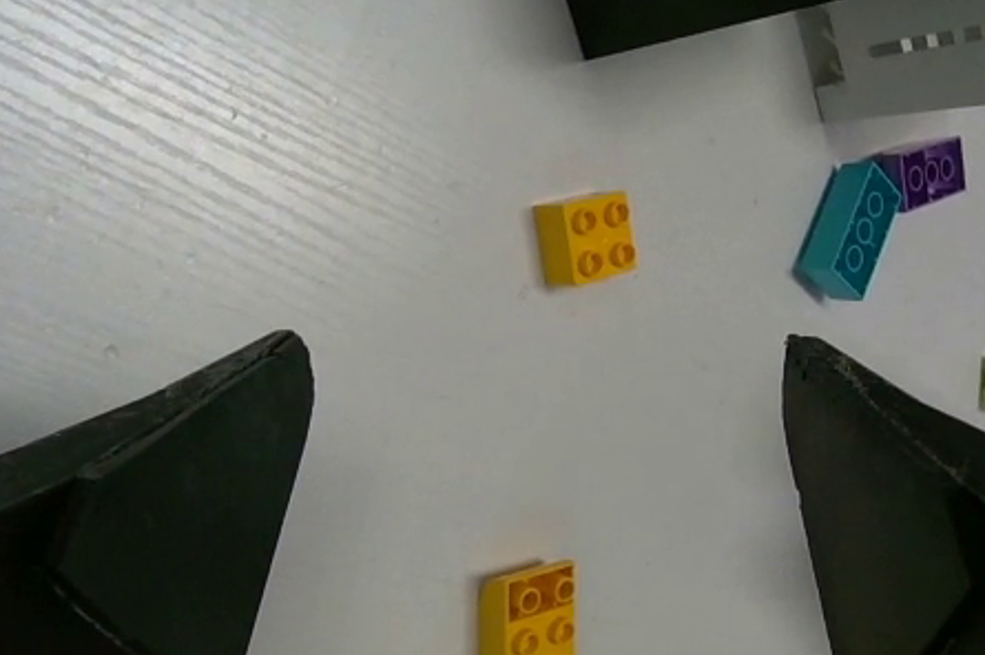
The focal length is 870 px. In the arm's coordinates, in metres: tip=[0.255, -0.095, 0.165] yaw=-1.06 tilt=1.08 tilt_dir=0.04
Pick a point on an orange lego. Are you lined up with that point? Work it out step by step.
Orange lego: at (527, 653)
Going straight down, the gripper lands at: (234, 318)
Offset right in the image ≈ 0.099 m
Offset up in the image ≈ -0.124 m
Image right, in the arm's axes = (cos(yaw), sin(yaw)) = (cos(-1.06), sin(-1.06)) = (0.489, -0.872)
Image up, in the arm's axes = (-sin(yaw), cos(yaw)) = (0.872, 0.489)
Move = offset right × image right + offset up × image up = 0.099 × (0.489, -0.872) + (-0.124) × (0.872, 0.489) = (-0.060, -0.147) m
New position = tip + move = (0.255, -0.095) + (-0.060, -0.147) = (0.195, -0.242) m
Length of the move = √((-0.060)² + (-0.147)²) = 0.159 m
Lined up (within 0.02 m)? 0.159 ≥ 0.02, so no
